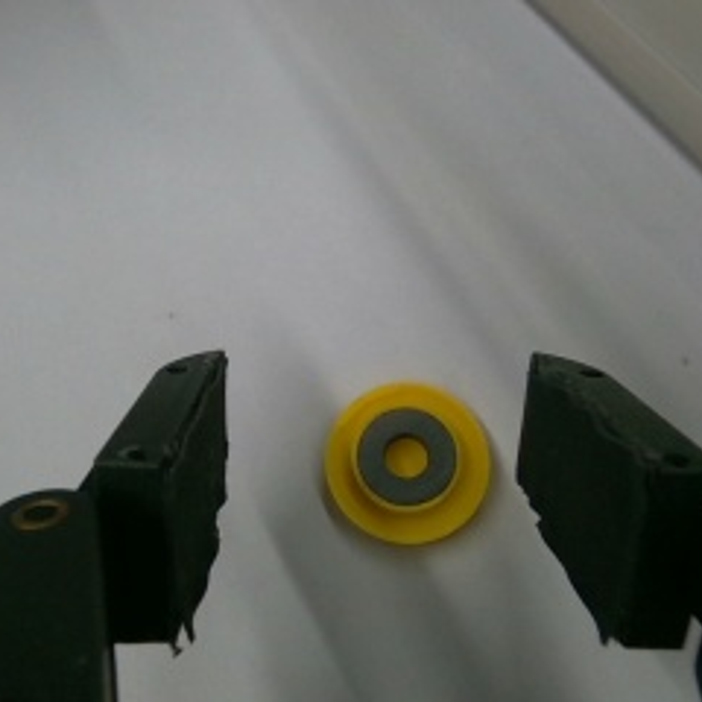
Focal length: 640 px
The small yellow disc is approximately 1.2 inches in width.
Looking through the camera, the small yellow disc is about 4.4 inches away.
